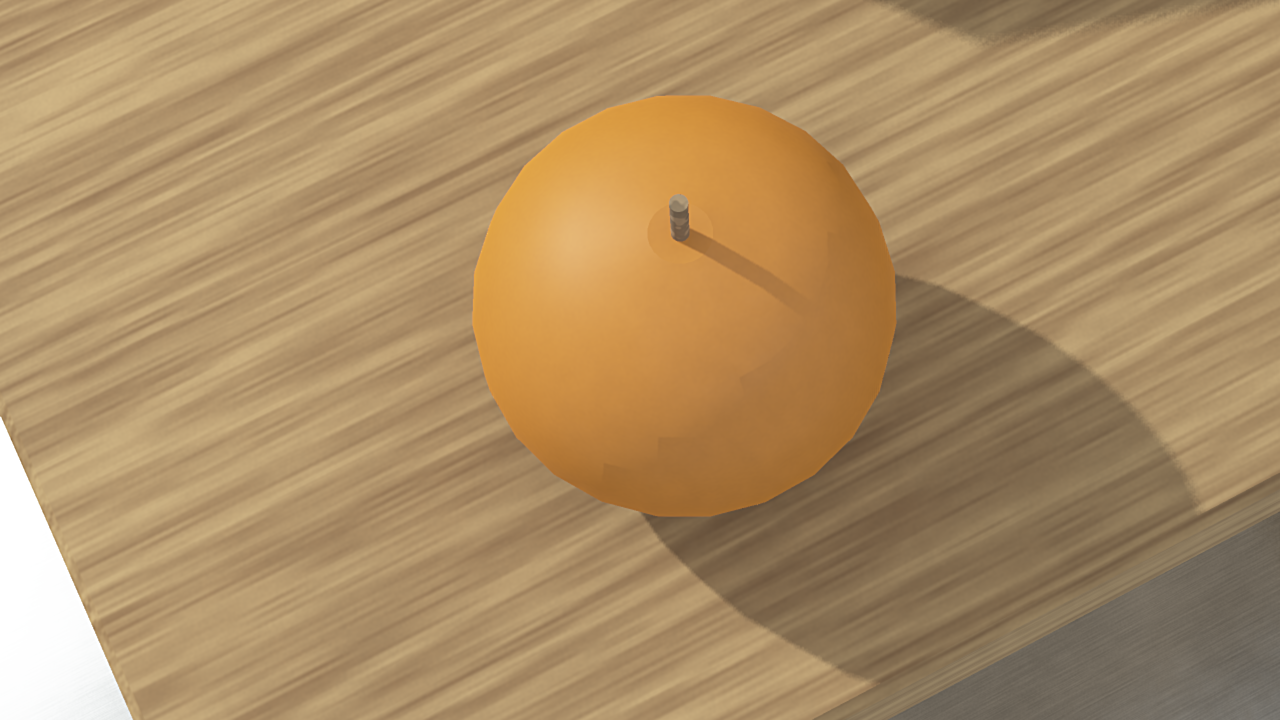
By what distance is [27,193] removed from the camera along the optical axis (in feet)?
1.174

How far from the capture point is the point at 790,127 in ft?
1.012

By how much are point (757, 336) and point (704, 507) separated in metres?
0.030

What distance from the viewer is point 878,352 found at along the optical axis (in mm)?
304

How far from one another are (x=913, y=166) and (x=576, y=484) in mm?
84

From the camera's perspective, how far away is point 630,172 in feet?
0.968

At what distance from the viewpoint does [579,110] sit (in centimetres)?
35.9

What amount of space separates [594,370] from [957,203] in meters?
0.087

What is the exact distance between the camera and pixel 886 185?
0.353m

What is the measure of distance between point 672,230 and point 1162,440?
96 mm

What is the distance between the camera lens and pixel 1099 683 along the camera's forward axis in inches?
41.38

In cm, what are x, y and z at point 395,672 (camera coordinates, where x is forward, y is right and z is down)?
(33.0, -3.7, 4.7)

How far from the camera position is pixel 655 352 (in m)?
0.289

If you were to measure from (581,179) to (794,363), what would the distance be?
39 millimetres

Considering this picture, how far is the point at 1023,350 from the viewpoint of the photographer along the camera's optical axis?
1.124ft

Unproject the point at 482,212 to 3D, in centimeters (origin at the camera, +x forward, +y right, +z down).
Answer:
(35.4, -2.6, -2.4)

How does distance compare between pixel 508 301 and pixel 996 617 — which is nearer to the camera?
pixel 508 301

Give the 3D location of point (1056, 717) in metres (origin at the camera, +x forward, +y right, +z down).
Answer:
(1.046, 0.200, 0.172)

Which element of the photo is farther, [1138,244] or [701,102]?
[1138,244]

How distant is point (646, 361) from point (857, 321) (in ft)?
0.100

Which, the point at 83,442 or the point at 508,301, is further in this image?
the point at 83,442
